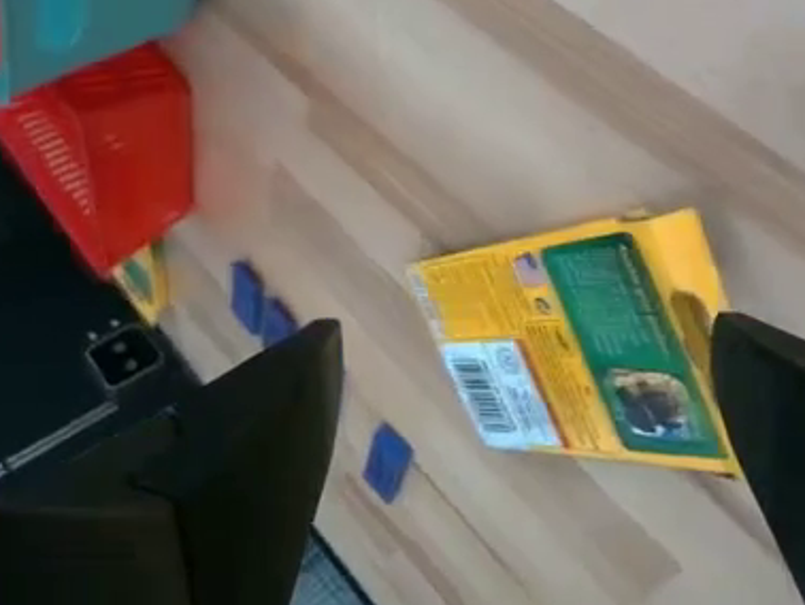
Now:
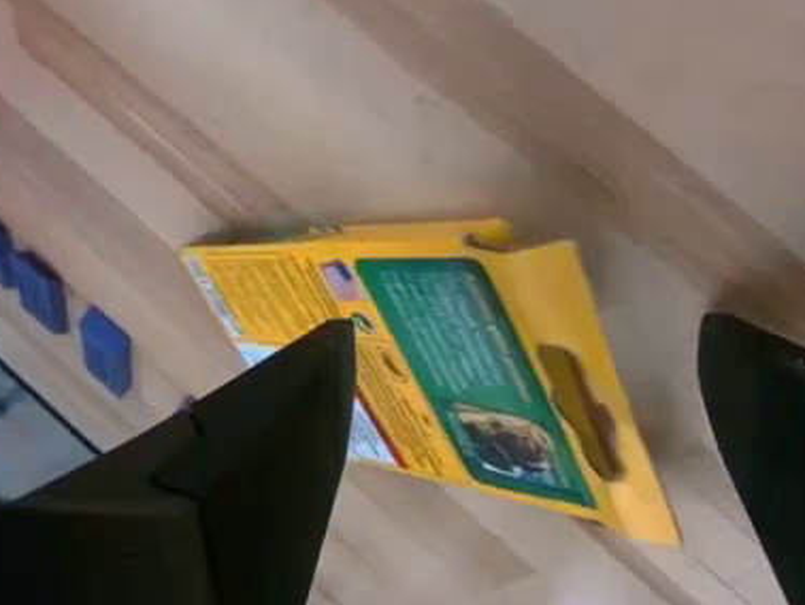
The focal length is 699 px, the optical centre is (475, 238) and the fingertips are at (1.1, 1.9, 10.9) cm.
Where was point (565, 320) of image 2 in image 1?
[689, 269]
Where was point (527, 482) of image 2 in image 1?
[667, 441]
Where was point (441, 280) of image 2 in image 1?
[602, 255]
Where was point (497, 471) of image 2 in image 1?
[643, 434]
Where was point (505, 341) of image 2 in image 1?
[648, 300]
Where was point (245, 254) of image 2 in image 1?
[457, 260]
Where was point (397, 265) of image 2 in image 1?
[570, 248]
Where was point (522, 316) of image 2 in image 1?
[659, 273]
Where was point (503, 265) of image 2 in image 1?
[645, 231]
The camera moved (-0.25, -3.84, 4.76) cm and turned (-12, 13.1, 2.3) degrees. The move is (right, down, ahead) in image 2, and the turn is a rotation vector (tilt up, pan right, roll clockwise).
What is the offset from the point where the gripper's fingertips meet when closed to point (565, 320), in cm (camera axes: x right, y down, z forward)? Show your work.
Same point in image 1: (689, 269)
Lens distortion: small
Without the rotation = (689, 269) rotated by (12, -13.1, -2.3) degrees = (522, 117)
Disparity in y = 117 - 320 = -203 px
Pixels from centre = 117 - 238 = -121 px
Depth = (focal length × move down - pixels from centre × move ahead) / disparity = (699 × (-3.84) - (-121) × 4.76) / (-203) = (-2684.16 - (-575.96)) / (-203) = -2108.2 / (-203) = 10.4 cm
Right of the camera = (x - centre x) × depth / focal length = (565 - 475) × 10.4 / 699 = 1.3 cm
Down from the camera = (y - centre y) × depth / focal length = (320 - 238) × 10.4 / 699 = 1.2 cm
From the fingertips = (right, down, depth) - fingertips = (1.3, 1.2, 10.4) - (1.1, 1.9, 10.9) = (0.2, -0.7, -0.5) cm
Between the fingers? yes
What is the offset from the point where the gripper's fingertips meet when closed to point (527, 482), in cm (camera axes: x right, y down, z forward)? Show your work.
Same point in image 1: (667, 441)
Lens distortion: small
Without the rotation = (667, 441) rotated by (12, -13.1, -2.3) degrees = (503, 280)
Disparity in y = 280 - 482 = -202 px
Pixels from centre = 280 - 238 = 42 px
Depth = (focal length × move down - pixels from centre × move ahead) / disparity = (699 × (-3.84) - 42 × 4.76) / (-202) = (-2684.16 - 199.92) / (-202) = -2884.08 / (-202) = 14.3 cm
Right of the camera = (x - centre x) × depth / focal length = (527 - 475) × 14.3 / 699 = 1.1 cm
Down from the camera = (y - centre y) × depth / focal length = (482 - 238) × 14.3 / 699 = 5.0 cm
From the fingertips = (right, down, depth) - fingertips = (1.1, 5.0, 14.3) - (1.1, 1.9, 10.9) = (0.0, 3.1, 3.4) cm
Between the fingers? no
